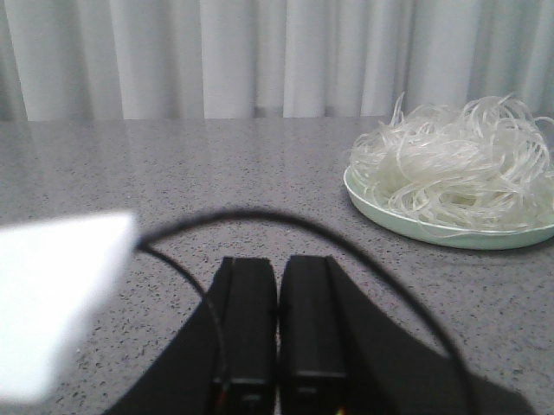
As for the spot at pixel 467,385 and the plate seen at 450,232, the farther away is the plate seen at 450,232.
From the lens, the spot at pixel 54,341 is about 21 cm away.
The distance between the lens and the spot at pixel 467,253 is 30 cm.
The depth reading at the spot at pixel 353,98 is 73 cm.
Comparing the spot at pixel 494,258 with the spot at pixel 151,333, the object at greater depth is the spot at pixel 494,258.
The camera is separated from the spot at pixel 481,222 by 30 cm.
